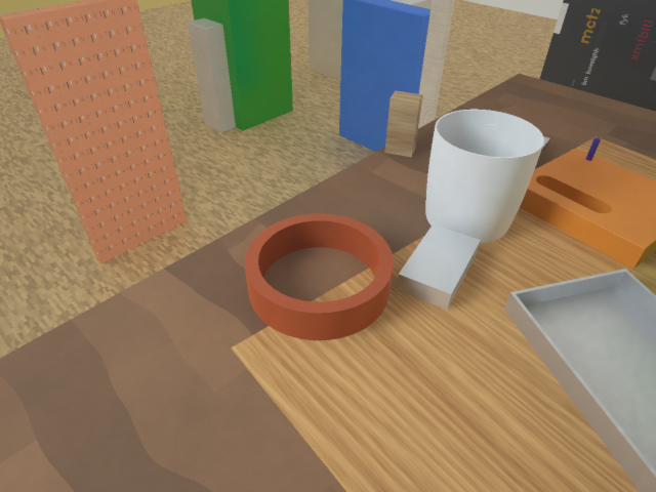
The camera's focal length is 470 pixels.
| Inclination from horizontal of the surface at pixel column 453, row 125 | 90° |
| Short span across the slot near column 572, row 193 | 0.017 m |
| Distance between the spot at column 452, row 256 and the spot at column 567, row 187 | 0.135 m |
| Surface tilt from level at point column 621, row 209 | 0° |
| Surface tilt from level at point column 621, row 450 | 90° |
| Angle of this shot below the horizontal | 40° |
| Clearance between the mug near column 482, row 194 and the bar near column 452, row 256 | 0.007 m |
